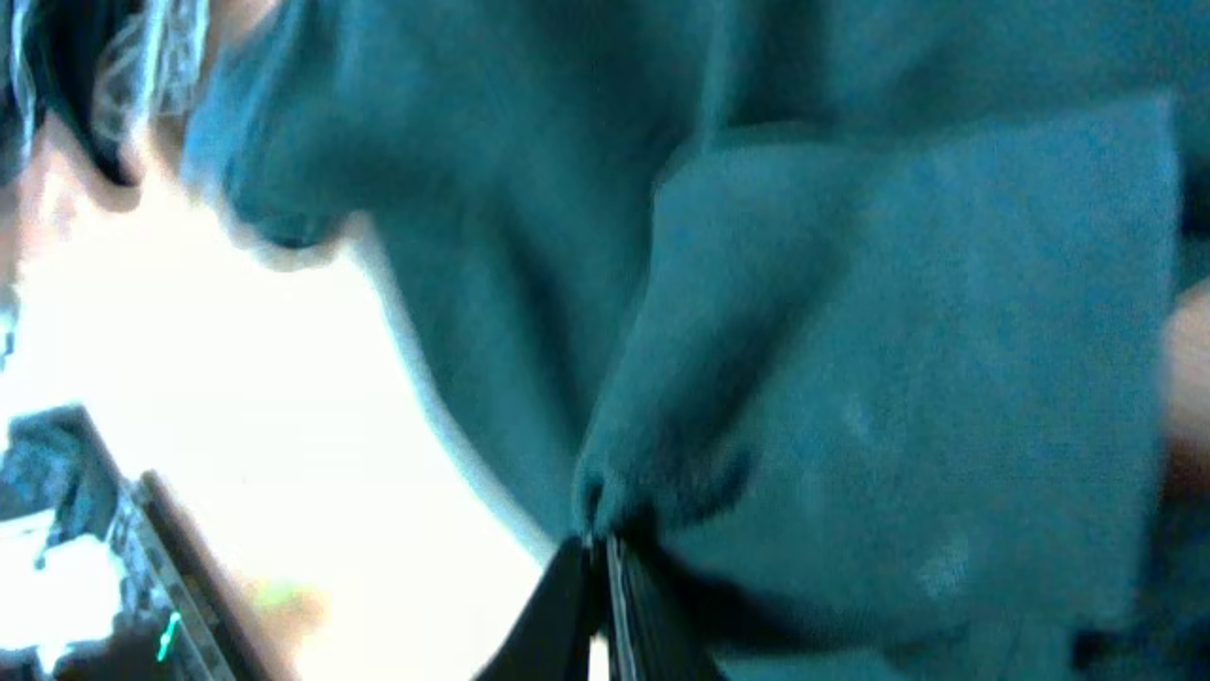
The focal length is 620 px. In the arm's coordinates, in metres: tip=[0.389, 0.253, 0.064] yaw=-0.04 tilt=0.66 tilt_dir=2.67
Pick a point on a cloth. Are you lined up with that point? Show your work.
Cloth: at (779, 227)
Going straight down, the gripper lands at: (710, 482)
Error right in the image ≈ 0.006 m
Error up in the image ≈ 0.052 m
Image right, in the arm's axes = (cos(yaw), sin(yaw)) = (cos(-0.04), sin(-0.04)) = (0.999, -0.040)
Image up, in the arm's axes = (-sin(yaw), cos(yaw)) = (0.040, 0.999)
Move = error right × image right + error up × image up = 0.006 × (0.999, -0.040) + 0.052 × (0.040, 0.999) = (0.008, 0.052) m
Goal = tip + move = (0.389, 0.253) + (0.008, 0.052) = (0.397, 0.305) m
Length of the move = √(0.008² + 0.052²) = 0.053 m
Lined up (within 0.02 m)? 0.053 ≥ 0.02, so no
